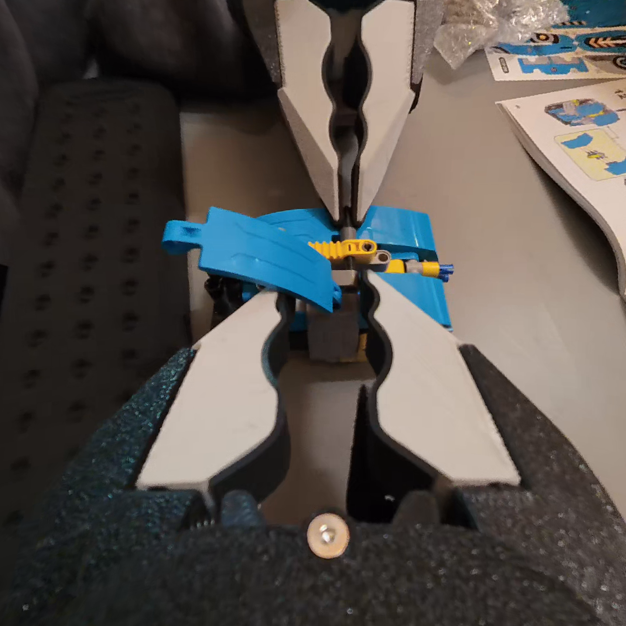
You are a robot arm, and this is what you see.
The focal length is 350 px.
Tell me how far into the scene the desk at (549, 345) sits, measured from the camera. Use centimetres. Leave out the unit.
19.6
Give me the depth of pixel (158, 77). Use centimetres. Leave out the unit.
28.0
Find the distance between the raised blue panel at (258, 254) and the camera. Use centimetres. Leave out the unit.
11.7
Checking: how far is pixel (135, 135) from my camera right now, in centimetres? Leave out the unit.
25.2
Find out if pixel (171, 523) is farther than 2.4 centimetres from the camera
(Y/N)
Y
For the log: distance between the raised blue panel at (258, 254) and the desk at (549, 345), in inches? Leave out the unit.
7.0
